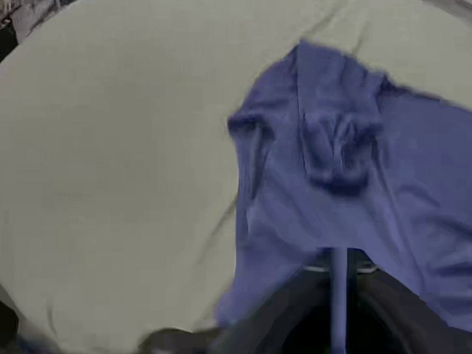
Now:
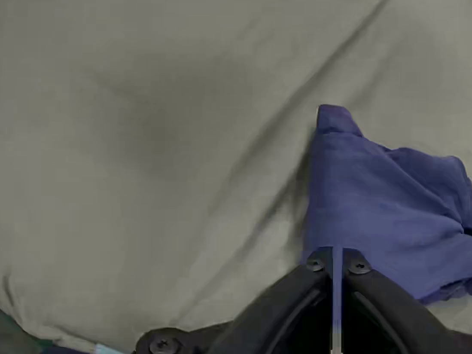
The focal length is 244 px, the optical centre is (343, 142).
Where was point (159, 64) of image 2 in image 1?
[173, 139]
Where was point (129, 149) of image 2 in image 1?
[155, 198]
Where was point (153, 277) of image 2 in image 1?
[171, 291]
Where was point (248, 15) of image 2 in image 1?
[234, 92]
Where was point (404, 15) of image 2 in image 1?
[378, 53]
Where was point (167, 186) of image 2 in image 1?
[183, 221]
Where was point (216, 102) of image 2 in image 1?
[216, 157]
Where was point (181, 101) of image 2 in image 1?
[190, 161]
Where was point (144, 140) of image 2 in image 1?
[165, 190]
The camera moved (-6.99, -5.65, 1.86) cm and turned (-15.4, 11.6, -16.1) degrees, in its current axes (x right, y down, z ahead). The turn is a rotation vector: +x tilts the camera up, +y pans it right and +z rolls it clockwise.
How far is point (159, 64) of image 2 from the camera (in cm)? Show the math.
In image 1: (173, 139)
Lens distortion: too large to triangulate
Depth by eye ≈ 16.3 cm
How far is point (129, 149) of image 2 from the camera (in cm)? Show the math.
In image 1: (155, 198)
Lens distortion: too large to triangulate
Depth by eye ≈ 13.6 cm
